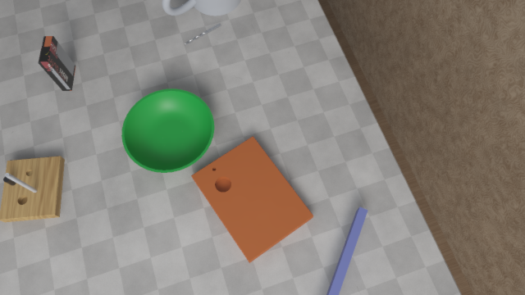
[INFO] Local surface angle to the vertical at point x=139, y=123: 45 deg
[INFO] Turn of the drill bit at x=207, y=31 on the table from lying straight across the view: 35 deg
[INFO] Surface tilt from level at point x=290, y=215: 0 deg
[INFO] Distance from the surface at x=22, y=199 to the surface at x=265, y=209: 27 cm
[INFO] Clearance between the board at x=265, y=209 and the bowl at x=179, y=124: 1 cm
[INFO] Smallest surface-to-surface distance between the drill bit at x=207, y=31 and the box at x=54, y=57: 14 cm
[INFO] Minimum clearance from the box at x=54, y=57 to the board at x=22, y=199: 9 cm
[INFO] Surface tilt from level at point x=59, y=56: 90 deg
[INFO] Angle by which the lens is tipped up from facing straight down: 22 deg
